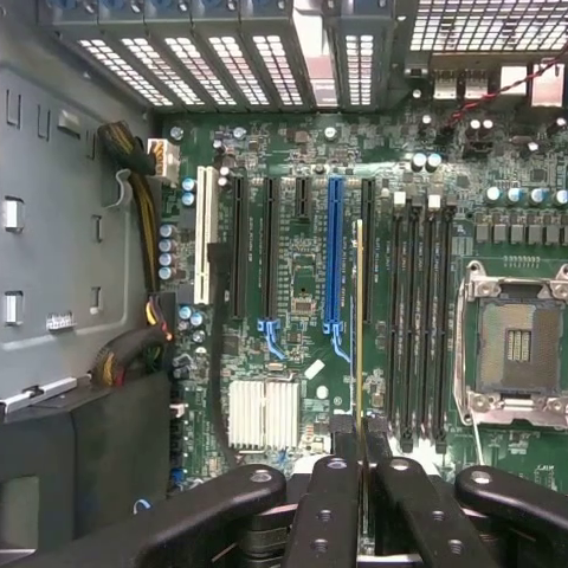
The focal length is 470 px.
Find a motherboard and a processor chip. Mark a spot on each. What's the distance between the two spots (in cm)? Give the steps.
Motherboard: at (458, 257), depth ≈ 29.1 cm
Processor chip: at (518, 330), depth ≈ 28.7 cm
Offset in the image plane ≈ 5.8 cm
Depth offset = 29.1 − 28.7 = 0.4 cm
Straight-line distance = √(offset in the image plane² + depth offset²) = √(5.8² + 0.4²) = 5.8 cm
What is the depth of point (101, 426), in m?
0.213
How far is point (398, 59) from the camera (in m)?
0.262
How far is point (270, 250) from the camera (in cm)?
29.3
